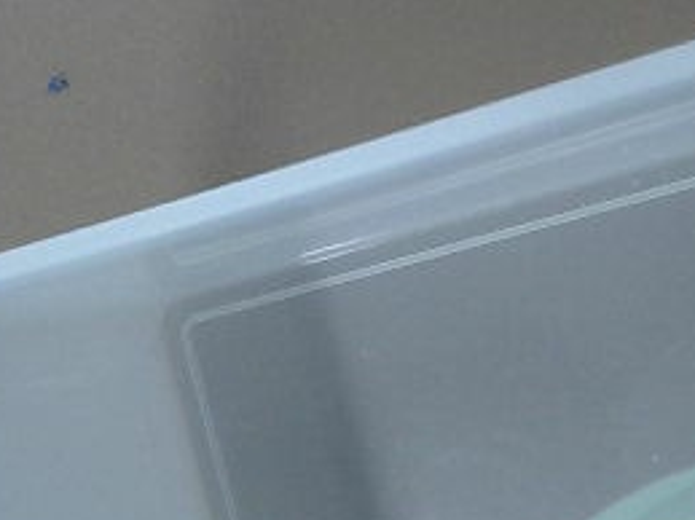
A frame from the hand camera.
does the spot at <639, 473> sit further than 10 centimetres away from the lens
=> yes
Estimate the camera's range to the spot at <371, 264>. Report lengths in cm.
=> 28.0 centimetres from the camera.
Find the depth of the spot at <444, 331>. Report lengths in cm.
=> It's 27.6 centimetres away.
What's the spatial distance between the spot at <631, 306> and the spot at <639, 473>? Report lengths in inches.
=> roughly 1.4 inches
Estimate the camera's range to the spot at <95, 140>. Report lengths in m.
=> Roughly 0.303 metres from the viewpoint.
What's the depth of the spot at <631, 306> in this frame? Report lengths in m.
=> Looks like 0.262 metres.
